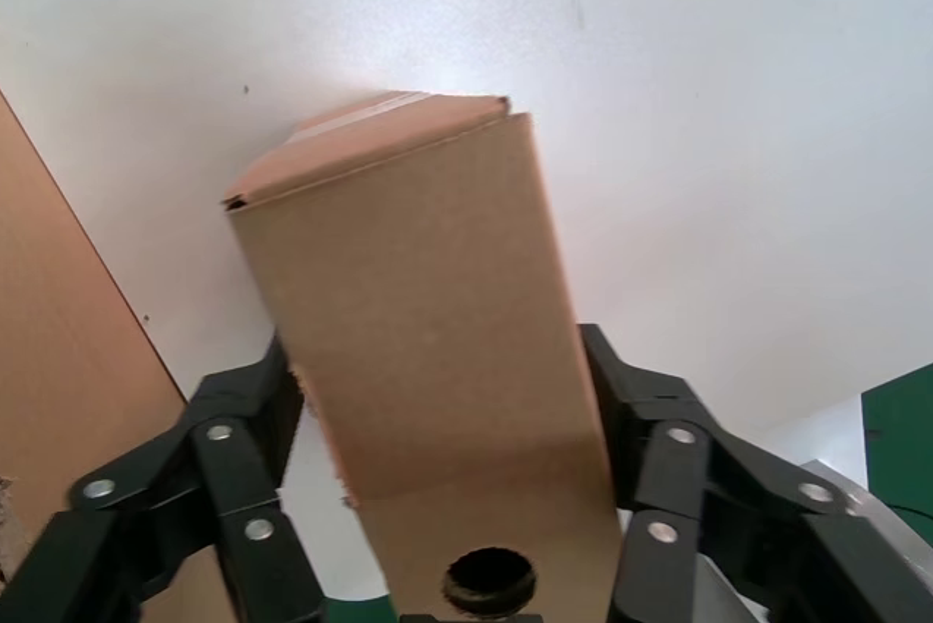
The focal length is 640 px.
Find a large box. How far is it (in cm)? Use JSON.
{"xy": [388, 214], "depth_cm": 10.7}
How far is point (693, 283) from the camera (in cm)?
40.4
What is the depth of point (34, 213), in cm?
29.7
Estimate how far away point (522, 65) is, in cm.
33.5
